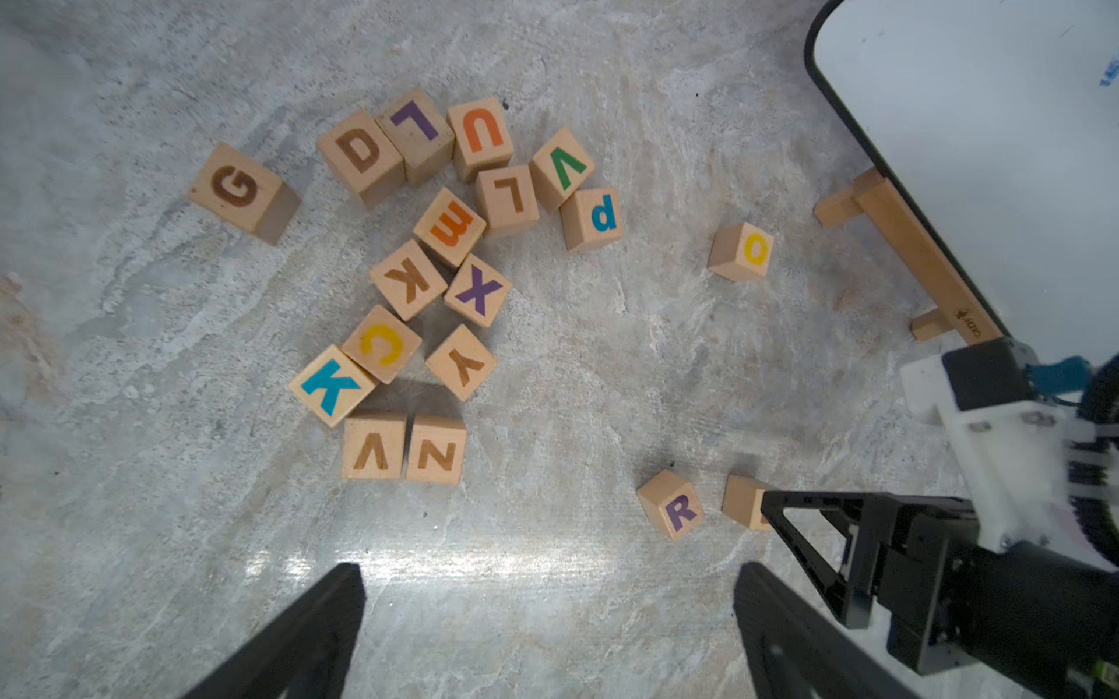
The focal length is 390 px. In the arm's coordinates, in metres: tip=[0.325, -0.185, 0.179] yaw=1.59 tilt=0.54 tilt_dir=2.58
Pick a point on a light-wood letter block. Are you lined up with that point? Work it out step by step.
Light-wood letter block: pixel (332, 384)
Where the gripper would land: (471, 435)
Error right in the picture ≈ -0.072 m
Error up in the picture ≈ 0.036 m
Picture right, in the arm's axes = (cos(yaw), sin(yaw)) = (cos(1.59), sin(1.59)) = (-0.019, 1.000)
Picture up, in the arm's axes = (-sin(yaw), cos(yaw)) = (-1.000, -0.019)
Move = error right · picture right + error up · picture up = -0.072 · (-0.019, 1.000) + 0.036 · (-1.000, -0.019) = (-0.035, -0.073) m
Target = tip + move = (0.325, -0.185) + (-0.035, -0.073) = (0.290, -0.258) m
Length of the move = √((-0.035)² + (-0.073)²) = 0.081 m
Lined up (within 0.02 m)? 0.081 ≥ 0.02, so no
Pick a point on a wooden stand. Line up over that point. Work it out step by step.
Wooden stand: pixel (872, 197)
Where the gripper would land: (471, 435)
Error right in the picture ≈ 0.278 m
Error up in the picture ≈ 0.153 m
Picture right, in the arm's axes = (cos(yaw), sin(yaw)) = (cos(1.59), sin(1.59)) = (-0.019, 1.000)
Picture up, in the arm's axes = (-sin(yaw), cos(yaw)) = (-1.000, -0.019)
Move = error right · picture right + error up · picture up = 0.278 · (-0.019, 1.000) + 0.153 · (-1.000, -0.019) = (-0.158, 0.275) m
Target = tip + move = (0.325, -0.185) + (-0.158, 0.275) = (0.167, 0.090) m
Length of the move = √((-0.158)² + 0.275²) = 0.317 m
Lined up to begin with (within 0.02 m)? 0.317 ≥ 0.02, so no
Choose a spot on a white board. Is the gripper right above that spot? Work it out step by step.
White board: pixel (969, 85)
Where the gripper would land: (471, 435)
Error right in the picture ≈ 0.288 m
Error up in the picture ≈ 0.200 m
Picture right, in the arm's axes = (cos(yaw), sin(yaw)) = (cos(1.59), sin(1.59)) = (-0.019, 1.000)
Picture up, in the arm's axes = (-sin(yaw), cos(yaw)) = (-1.000, -0.019)
Move = error right · picture right + error up · picture up = 0.288 · (-0.019, 1.000) + 0.200 · (-1.000, -0.019) = (-0.205, 0.284) m
Target = tip + move = (0.325, -0.185) + (-0.205, 0.284) = (0.120, 0.099) m
Length of the move = √((-0.205)² + 0.284²) = 0.350 m
Lined up (within 0.02 m)? 0.350 ≥ 0.02, so no
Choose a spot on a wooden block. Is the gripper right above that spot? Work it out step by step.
Wooden block: pixel (235, 187)
Where the gripper would land: (471, 435)
Error right in the picture ≈ -0.112 m
Error up in the picture ≈ 0.125 m
Picture right, in the arm's axes = (cos(yaw), sin(yaw)) = (cos(1.59), sin(1.59)) = (-0.019, 1.000)
Picture up, in the arm's axes = (-sin(yaw), cos(yaw)) = (-1.000, -0.019)
Move = error right · picture right + error up · picture up = -0.112 · (-0.019, 1.000) + 0.125 · (-1.000, -0.019) = (-0.123, -0.114) m
Target = tip + move = (0.325, -0.185) + (-0.123, -0.114) = (0.202, -0.299) m
Length of the move = √((-0.123)² + (-0.114)²) = 0.168 m
Lined up (within 0.02 m)? 0.168 ≥ 0.02, so no
